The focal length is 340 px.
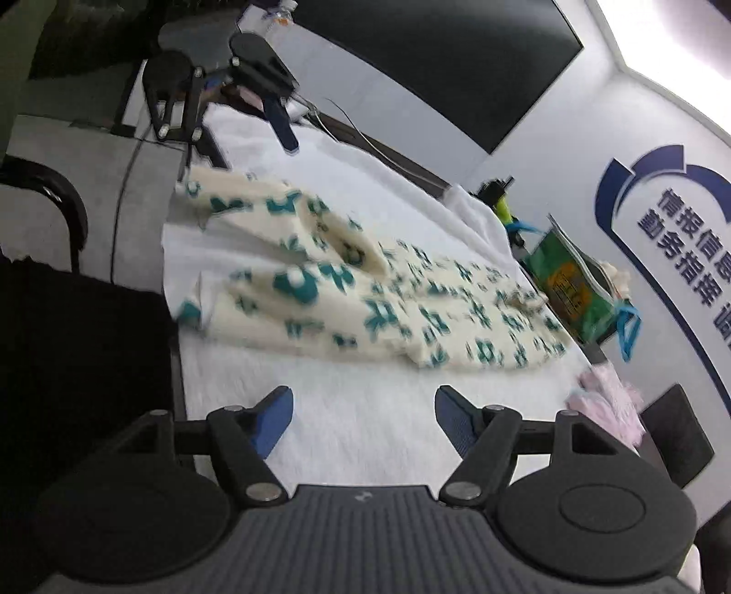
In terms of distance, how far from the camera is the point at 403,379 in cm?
23.3

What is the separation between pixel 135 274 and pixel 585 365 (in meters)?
1.289

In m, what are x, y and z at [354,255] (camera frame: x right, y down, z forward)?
(-0.008, -0.043, 0.256)

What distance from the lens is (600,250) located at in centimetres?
223.4

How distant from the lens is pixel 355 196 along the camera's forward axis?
0.427m

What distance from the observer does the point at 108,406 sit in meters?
0.265

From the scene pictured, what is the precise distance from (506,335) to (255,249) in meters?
0.265

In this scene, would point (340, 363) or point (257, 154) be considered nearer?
point (340, 363)

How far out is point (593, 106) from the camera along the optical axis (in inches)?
86.16

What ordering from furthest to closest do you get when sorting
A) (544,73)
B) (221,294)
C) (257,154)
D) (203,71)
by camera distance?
(544,73) > (257,154) > (203,71) > (221,294)

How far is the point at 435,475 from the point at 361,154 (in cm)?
48.6

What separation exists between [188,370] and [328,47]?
81.50 inches

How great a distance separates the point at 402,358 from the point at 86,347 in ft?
1.084

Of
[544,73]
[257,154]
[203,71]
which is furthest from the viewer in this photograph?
[544,73]

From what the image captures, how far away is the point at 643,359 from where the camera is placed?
1880mm

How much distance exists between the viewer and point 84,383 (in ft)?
0.838

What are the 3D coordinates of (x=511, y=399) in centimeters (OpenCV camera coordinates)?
(14.4, 8.7, 30.7)

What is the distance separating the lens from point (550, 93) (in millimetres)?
2090

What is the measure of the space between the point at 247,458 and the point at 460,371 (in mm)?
243

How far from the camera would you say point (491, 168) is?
8.457ft

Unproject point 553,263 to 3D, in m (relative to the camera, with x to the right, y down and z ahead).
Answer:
(0.468, -0.119, 0.750)

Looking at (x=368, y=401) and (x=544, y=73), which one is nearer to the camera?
(x=368, y=401)
